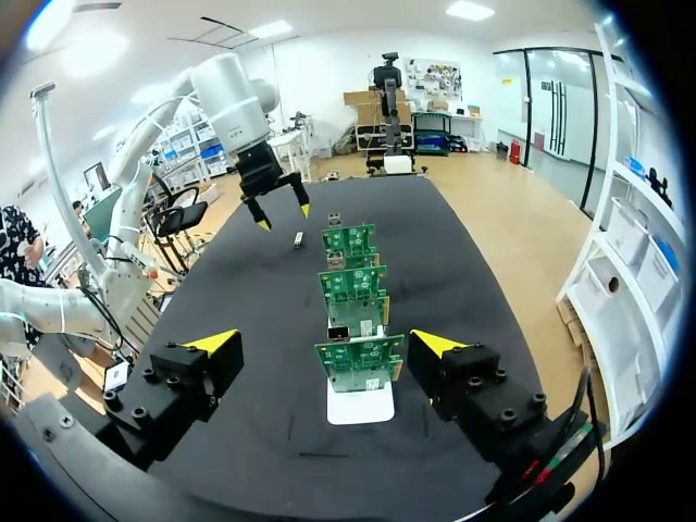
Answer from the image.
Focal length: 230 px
Guess how far point <317, 432> is from the lens. Give it in centimetres.
Answer:
20.9cm
Guess how far the circuit boards located at <350, 285> is from the lens. Give it in centimetres.
Answer:
22.4cm
Guess how far point <460, 126> is from the lens. Give it in centimetres.
Answer:
331.1cm
Guess how far point <356, 82> is from the lens. Give it in centimetres.
Answer:
284.6cm
Guess how far point <483, 144> is from the lens. Give it in centimetres.
Answer:
343.4cm
